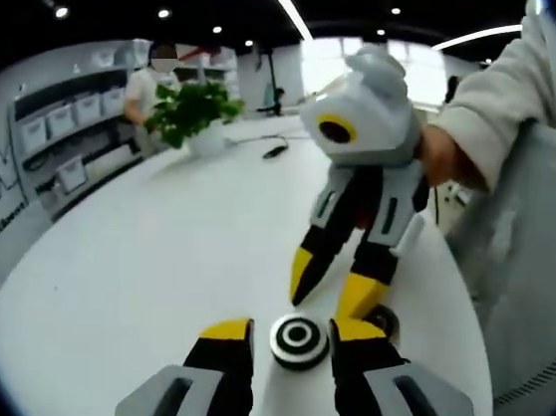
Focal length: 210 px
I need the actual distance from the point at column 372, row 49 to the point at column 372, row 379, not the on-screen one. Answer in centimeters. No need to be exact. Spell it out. Seventeen centimetres
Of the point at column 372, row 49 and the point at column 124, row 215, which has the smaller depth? The point at column 372, row 49
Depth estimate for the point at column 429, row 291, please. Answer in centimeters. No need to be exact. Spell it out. Fifteen centimetres
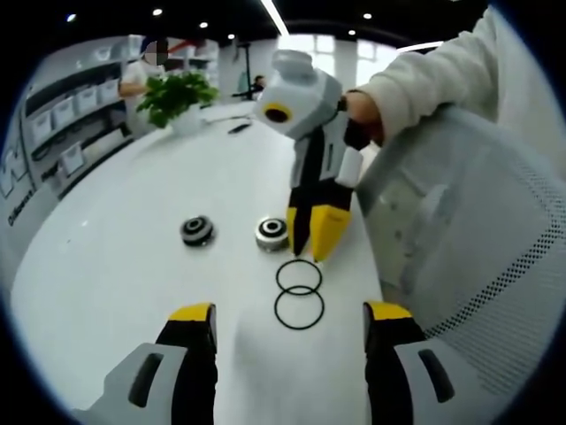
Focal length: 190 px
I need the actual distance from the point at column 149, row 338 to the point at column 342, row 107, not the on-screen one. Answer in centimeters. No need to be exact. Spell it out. Thirty centimetres
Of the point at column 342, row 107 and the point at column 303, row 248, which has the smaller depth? The point at column 342, row 107
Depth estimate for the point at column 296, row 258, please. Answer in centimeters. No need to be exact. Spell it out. Twenty centimetres
